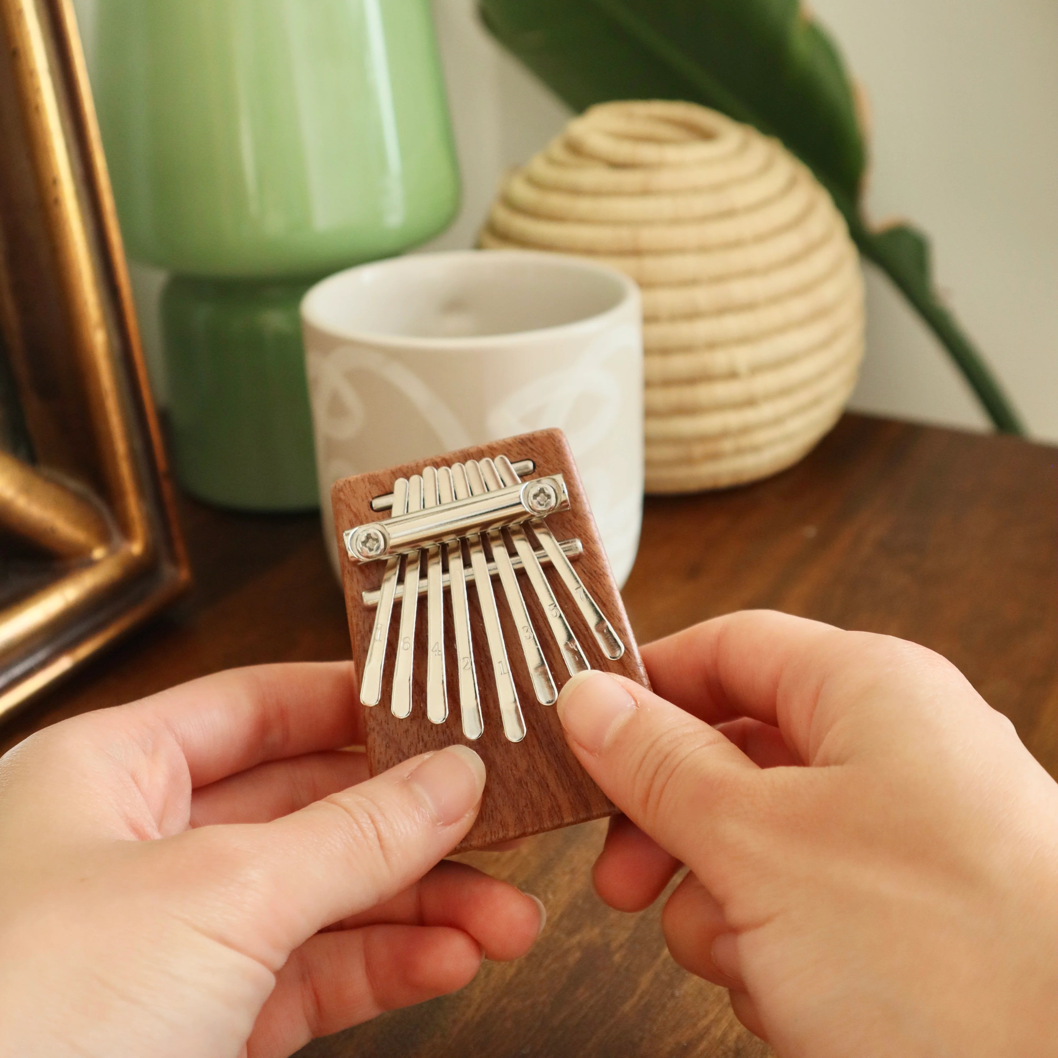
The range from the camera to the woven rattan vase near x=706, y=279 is 47.6 cm.
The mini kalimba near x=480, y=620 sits 34.6 cm from the camera.
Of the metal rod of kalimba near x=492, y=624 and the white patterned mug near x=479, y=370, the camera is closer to the metal rod of kalimba.
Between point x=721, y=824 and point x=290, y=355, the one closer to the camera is point x=721, y=824.
